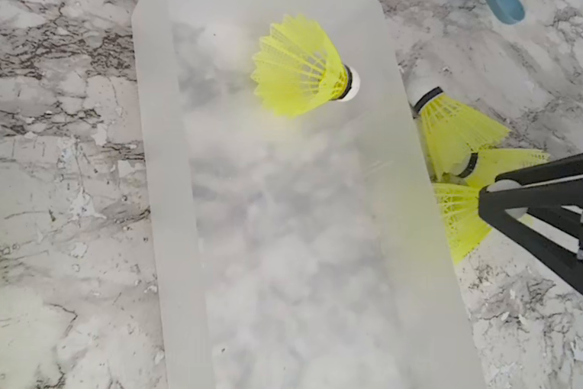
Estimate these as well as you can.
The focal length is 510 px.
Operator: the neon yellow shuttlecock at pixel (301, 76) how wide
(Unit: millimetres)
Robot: 57
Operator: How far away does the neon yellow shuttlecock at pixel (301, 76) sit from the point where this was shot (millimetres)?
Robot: 332
